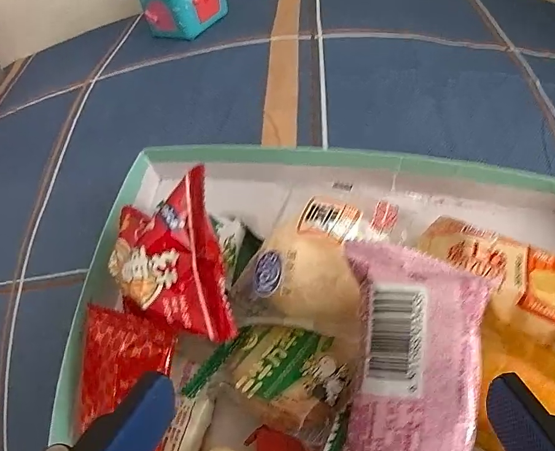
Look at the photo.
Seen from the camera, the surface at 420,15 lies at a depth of 0.345 meters.
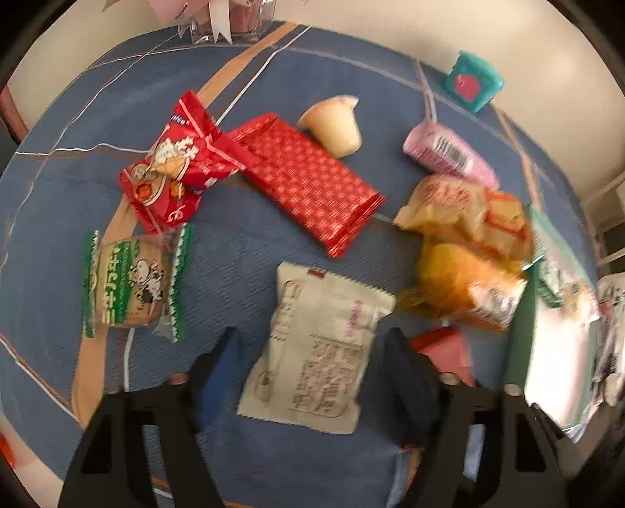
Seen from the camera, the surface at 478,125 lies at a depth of 0.238 meters.
